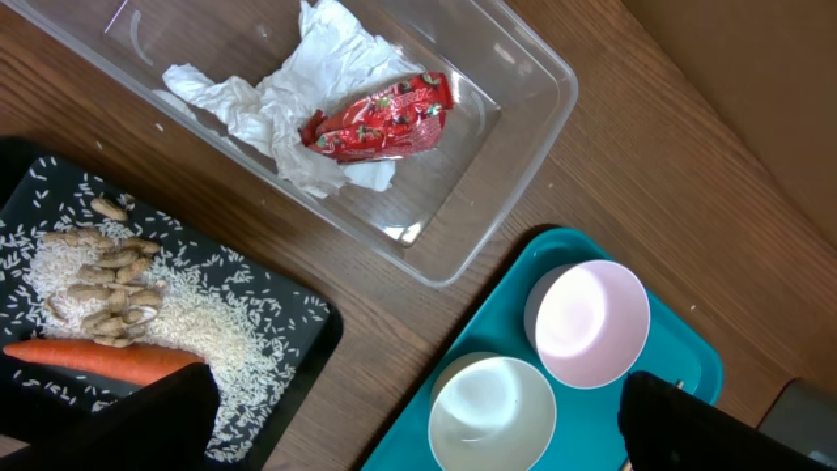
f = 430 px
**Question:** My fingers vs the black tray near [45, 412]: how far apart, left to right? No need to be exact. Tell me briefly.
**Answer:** 29 cm to the left.

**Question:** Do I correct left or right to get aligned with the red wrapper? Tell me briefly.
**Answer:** For the red wrapper, it's left.

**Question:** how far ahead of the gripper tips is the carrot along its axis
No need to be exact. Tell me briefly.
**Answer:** That'd be 17 cm.

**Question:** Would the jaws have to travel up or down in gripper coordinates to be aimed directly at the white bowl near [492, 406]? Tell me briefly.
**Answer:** It's down.

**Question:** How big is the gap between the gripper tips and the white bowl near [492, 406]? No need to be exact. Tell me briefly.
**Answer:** I'd put it at 35 cm.

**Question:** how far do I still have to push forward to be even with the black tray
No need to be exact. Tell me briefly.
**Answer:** About 16 cm, forward only.

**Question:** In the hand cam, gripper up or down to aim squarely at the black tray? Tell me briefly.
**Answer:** In the picture, down.

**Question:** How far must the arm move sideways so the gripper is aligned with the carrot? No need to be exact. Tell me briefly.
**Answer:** It's 22 cm to the left.

